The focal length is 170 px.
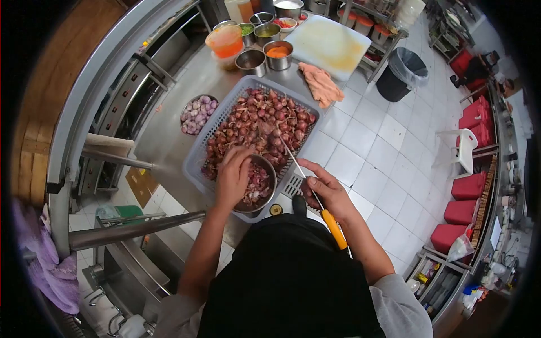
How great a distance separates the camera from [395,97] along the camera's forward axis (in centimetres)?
123.4

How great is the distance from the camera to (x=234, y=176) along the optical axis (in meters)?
0.37

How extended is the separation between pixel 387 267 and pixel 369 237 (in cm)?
11.2

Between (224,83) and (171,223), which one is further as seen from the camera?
(224,83)

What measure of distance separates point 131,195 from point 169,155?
1.45 meters

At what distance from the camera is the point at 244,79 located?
0.51 meters

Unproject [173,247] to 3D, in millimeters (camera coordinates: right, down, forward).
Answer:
(-894, 620, 1252)

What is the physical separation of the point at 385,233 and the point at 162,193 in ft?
7.10

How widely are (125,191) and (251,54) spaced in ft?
6.43

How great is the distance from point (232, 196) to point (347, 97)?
1.50m

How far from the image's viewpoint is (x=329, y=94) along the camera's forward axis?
0.57 m

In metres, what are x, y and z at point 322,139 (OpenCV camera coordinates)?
(0.424, -0.338, 1.444)

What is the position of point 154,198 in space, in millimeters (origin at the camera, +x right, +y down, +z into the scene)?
(-1212, 206, 1440)

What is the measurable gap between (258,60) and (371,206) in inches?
53.97

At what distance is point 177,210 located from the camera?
1502 mm

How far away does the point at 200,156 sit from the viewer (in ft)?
1.77

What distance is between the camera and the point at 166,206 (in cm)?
145.9

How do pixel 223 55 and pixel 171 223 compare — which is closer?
pixel 171 223

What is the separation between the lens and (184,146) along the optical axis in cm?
62.3

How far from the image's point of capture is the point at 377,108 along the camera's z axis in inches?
53.23

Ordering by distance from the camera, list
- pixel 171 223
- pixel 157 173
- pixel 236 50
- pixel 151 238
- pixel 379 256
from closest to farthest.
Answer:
pixel 379 256 < pixel 171 223 < pixel 236 50 < pixel 157 173 < pixel 151 238

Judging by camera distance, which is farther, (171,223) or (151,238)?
(151,238)

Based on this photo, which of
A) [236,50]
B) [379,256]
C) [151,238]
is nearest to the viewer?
[379,256]
